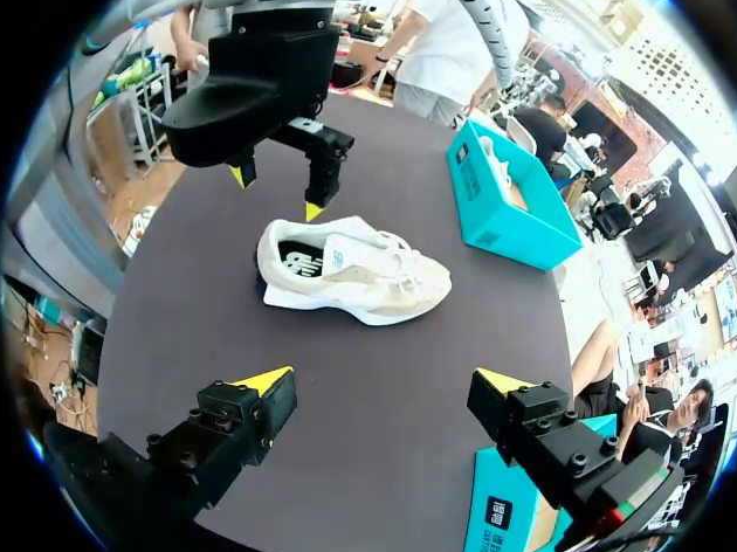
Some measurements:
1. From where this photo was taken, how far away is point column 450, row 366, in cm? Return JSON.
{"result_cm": 36.2}
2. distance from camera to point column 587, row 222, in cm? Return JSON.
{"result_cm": 257.0}
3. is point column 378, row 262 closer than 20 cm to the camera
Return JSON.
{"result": false}
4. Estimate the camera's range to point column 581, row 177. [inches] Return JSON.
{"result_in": 78.6}
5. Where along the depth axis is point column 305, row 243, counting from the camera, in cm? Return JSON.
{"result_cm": 33.0}
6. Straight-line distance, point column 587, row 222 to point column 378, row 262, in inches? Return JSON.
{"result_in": 160.4}
